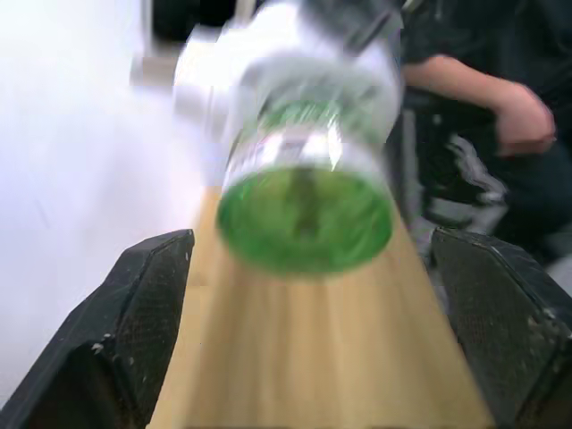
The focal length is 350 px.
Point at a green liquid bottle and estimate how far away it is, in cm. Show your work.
Position in the image: (305, 209)
Opposite edges: (304, 87), (304, 274)
Span in pixels = 274 − 87 = 187 px
Real span ≈ 6.0 cm
Distance from the camera = focal length × real span / span in pixels = 350 × 6.0 / 187 = 11.2 cm
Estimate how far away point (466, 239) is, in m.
0.088
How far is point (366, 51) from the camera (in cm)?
10.7
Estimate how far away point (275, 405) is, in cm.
29.8
